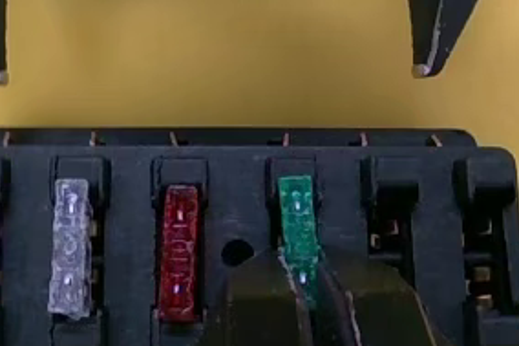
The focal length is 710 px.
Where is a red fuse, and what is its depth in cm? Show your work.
Location: (178, 253)
Edges: (176, 323), (180, 186)
Span in the image = sqrt((180 - 176)^2 + (323 - 186)^2) = 137 px
Real span ≈ 2.0 cm
Depth = focal length * real span / span in the image = 710 * 2.0 / 137 = 10.4 cm
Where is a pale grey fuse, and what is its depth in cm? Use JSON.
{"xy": [70, 249], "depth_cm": 10.3}
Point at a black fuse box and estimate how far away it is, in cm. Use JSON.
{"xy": [132, 271], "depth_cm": 10.7}
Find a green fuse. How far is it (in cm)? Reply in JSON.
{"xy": [293, 218], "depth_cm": 10.5}
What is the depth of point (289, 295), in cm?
8.3
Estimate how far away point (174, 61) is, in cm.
13.9
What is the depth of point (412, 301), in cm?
8.0
